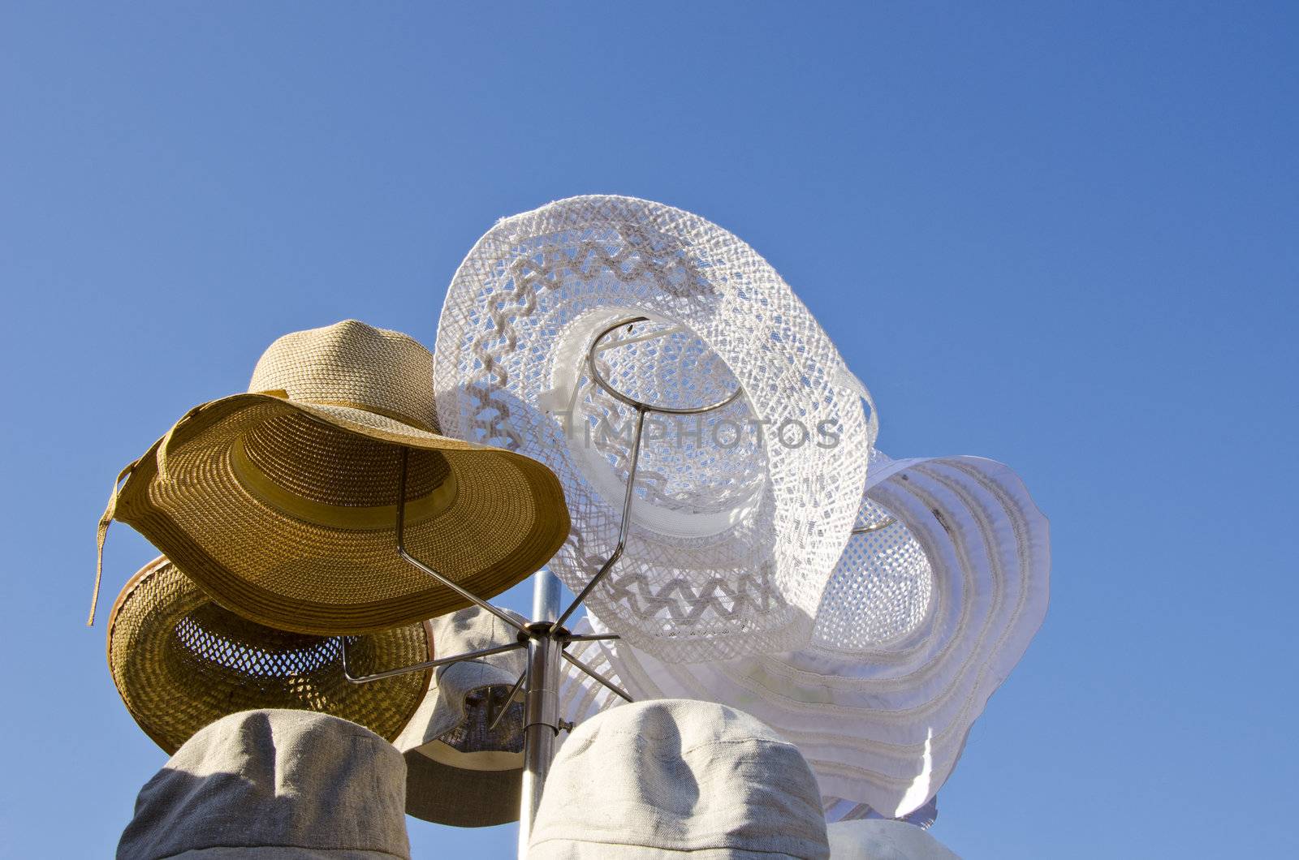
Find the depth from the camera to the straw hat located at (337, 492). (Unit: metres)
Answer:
approximately 1.699 metres
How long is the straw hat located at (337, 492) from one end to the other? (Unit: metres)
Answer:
approximately 0.359 metres
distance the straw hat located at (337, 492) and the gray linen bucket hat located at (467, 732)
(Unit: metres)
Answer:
approximately 0.326 metres
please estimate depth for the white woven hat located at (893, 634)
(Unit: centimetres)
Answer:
approximately 195.0 centimetres
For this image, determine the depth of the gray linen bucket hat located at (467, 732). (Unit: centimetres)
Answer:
approximately 191.2 centimetres
